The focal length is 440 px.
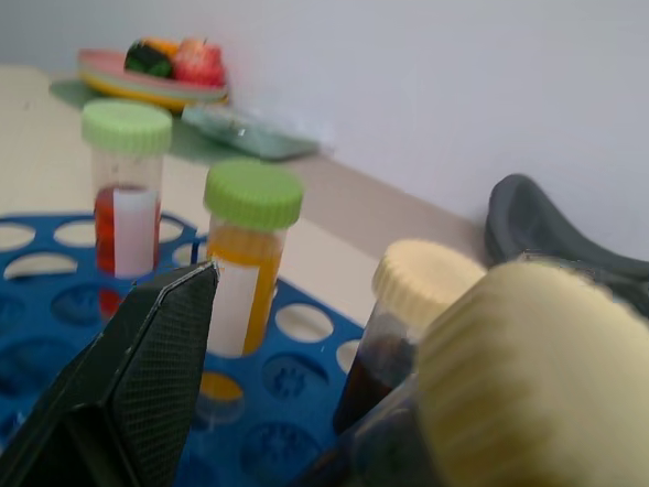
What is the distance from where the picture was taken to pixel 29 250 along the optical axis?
0.20 m

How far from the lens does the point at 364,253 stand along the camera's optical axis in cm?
37.6

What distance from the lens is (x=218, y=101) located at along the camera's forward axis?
647 millimetres

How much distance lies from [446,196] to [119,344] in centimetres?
50.1

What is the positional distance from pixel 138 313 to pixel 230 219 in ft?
0.29

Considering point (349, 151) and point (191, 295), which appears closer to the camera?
point (191, 295)

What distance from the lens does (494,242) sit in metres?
0.41

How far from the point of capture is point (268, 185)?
0.509 ft

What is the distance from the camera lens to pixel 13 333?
15.4 cm

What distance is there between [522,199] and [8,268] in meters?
0.44

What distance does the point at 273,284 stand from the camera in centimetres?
17.5

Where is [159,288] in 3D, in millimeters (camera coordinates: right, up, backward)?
(-28, -8, -73)

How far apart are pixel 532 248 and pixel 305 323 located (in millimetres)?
326

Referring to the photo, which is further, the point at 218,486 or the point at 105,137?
the point at 105,137

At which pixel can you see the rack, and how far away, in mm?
(45,306), 171 mm

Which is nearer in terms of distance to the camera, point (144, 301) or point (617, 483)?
point (617, 483)

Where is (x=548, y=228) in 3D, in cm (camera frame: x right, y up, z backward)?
(23.0, 1.5, -44.3)

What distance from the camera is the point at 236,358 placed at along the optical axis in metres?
0.18
